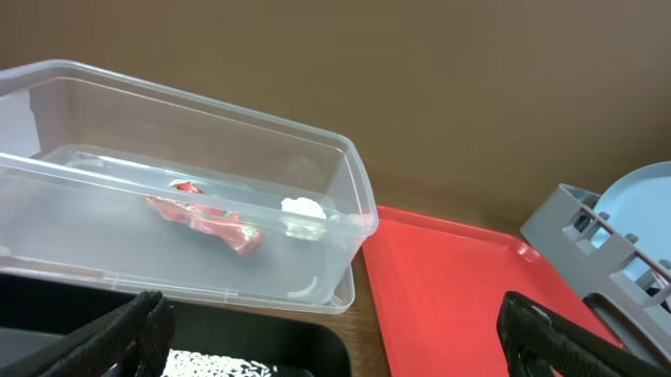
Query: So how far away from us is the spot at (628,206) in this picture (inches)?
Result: approx. 20.8 in
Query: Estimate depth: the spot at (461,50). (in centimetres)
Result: approx. 55.1 cm
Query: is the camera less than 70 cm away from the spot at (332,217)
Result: yes
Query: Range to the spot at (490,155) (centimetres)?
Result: approx. 65.8 cm
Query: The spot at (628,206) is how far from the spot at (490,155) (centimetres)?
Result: approx. 22.7 cm
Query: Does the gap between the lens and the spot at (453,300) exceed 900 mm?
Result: no
